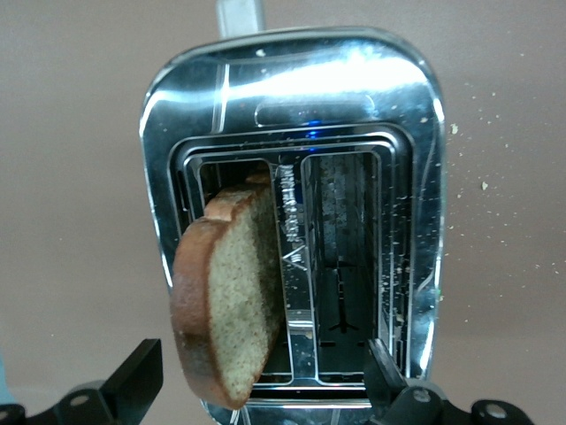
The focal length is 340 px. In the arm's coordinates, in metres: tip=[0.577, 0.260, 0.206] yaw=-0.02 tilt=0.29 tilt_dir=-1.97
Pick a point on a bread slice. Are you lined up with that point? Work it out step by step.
Bread slice: pixel (226, 298)
Going straight down, the gripper lands at: (276, 295)
Gap right in the image ~ -0.017 m
Gap up in the image ~ 0.024 m
Image right, in the arm's axes = (cos(yaw), sin(yaw)) = (cos(-0.02), sin(-0.02)) = (1.000, -0.020)
Image up, in the arm's axes = (-sin(yaw), cos(yaw)) = (0.020, 1.000)
Move = gap right * image right + gap up * image up = -0.017 * (1.000, -0.020) + 0.024 * (0.020, 1.000) = (-0.017, 0.024) m
Target = tip + move = (0.577, 0.260) + (-0.017, 0.024) = (0.560, 0.284) m
Length of the move = sqrt((-0.017)**2 + 0.024**2) = 0.029 m
Lined up (within 0.02 m)? 0.029 >= 0.02, so no
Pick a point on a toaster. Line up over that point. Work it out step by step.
Toaster: pixel (332, 110)
Going straight down, the gripper lands at: (276, 295)
Gap right in the image ~ 0.030 m
Gap up in the image ~ 0.107 m
Image right, in the arm's axes = (cos(yaw), sin(yaw)) = (cos(-0.02), sin(-0.02)) = (1.000, -0.020)
Image up, in the arm's axes = (-sin(yaw), cos(yaw)) = (0.020, 1.000)
Move = gap right * image right + gap up * image up = 0.030 * (1.000, -0.020) + 0.107 * (0.020, 1.000) = (0.032, 0.106) m
Target = tip + move = (0.577, 0.260) + (0.032, 0.106) = (0.609, 0.366) m
Length of the move = sqrt(0.032**2 + 0.106**2) = 0.111 m
Lined up to begin with (within 0.02 m)? 0.111 >= 0.02, so no
